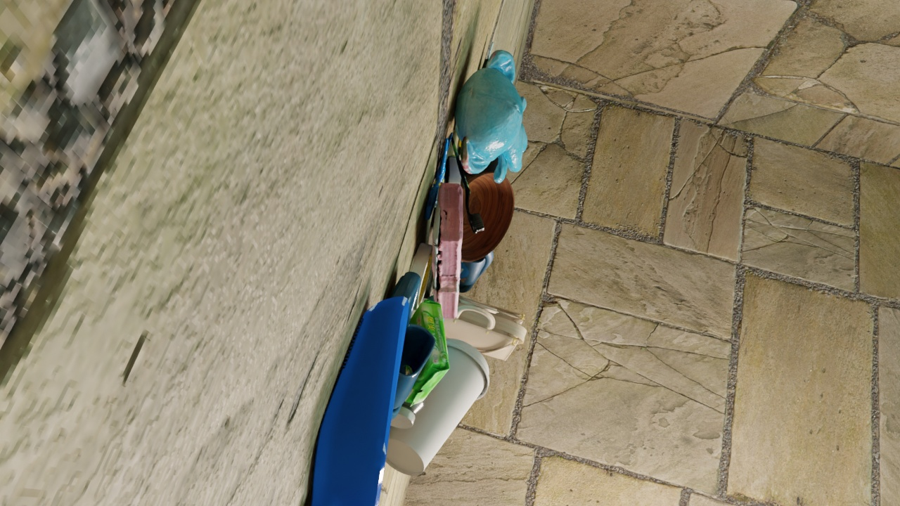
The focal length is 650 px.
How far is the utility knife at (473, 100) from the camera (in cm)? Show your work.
Opposite edges: (486, 57), (484, 151)
Physical size parallel to the image plane ≈ 15.8 cm
Apparent size = sqrt((486 - 484)^2 + (151 - 57)^2) = 94 px
Depth = focal length * physical size / apparent size = 650 * 15.8 / 94 = 109.3 cm
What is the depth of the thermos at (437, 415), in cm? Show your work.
Opposite edges: (477, 349), (398, 471)
Physical size parallel to the image plane ≈ 24.0 cm
Apparent size = sqrt((477 - 398)^2 + (471 - 349)^2) = 145 px
Depth = focal length * physical size / apparent size = 650 * 24.0 / 145 = 107.6 cm
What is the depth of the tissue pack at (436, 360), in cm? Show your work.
Opposite edges: (428, 299), (421, 402)
Physical size parallel to the image plane ≈ 13.6 cm
Apparent size = sqrt((428 - 421)^2 + (402 - 299)^2) = 103 px
Depth = focal length * physical size / apparent size = 650 * 13.6 / 103 = 85.8 cm
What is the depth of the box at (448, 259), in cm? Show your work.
Opposite edges: (451, 182), (449, 319)
Physical size parallel to the image plane ≈ 19.1 cm
Apparent size = sqrt((451 - 449)^2 + (319 - 182)^2) = 137 px
Depth = focal length * physical size / apparent size = 650 * 19.1 / 137 = 90.6 cm
